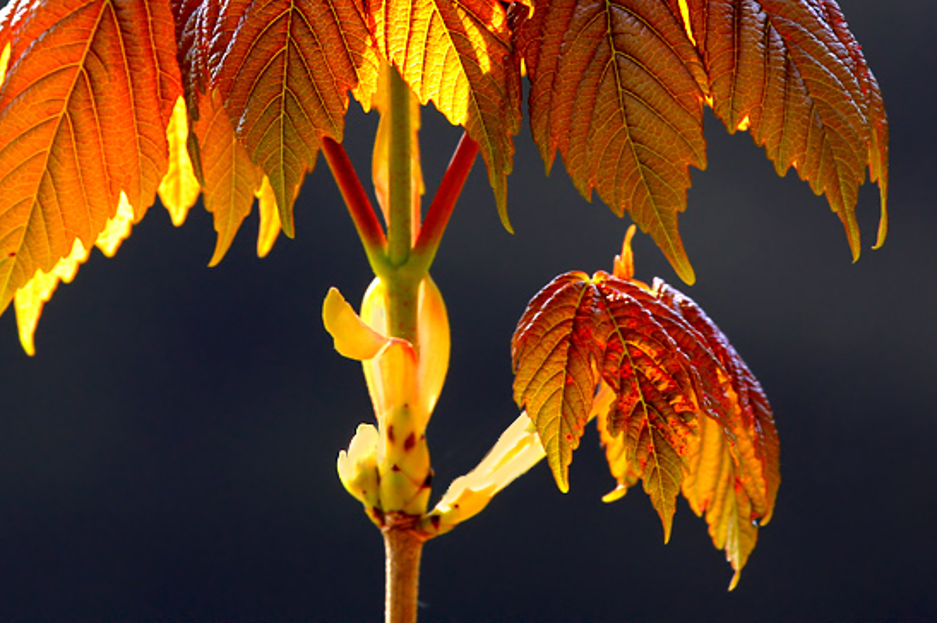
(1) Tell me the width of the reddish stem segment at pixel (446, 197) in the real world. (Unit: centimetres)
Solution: 0.2 cm.
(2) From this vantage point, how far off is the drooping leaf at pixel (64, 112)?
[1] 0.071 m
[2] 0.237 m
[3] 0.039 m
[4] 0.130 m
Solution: [4] 0.130 m
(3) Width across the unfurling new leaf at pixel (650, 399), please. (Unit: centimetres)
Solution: 1.9 cm.
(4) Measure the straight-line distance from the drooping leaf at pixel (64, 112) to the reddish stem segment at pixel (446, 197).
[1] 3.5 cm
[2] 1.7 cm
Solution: [1] 3.5 cm
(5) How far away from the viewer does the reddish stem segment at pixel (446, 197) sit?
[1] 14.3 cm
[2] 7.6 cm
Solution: [1] 14.3 cm
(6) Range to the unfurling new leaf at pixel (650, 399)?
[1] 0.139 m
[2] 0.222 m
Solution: [1] 0.139 m
